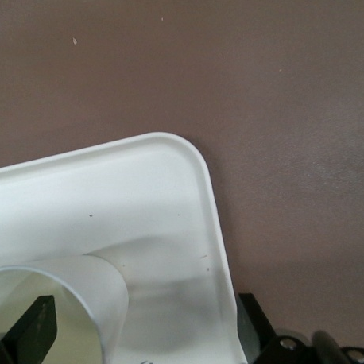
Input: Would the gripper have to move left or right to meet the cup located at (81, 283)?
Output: Left
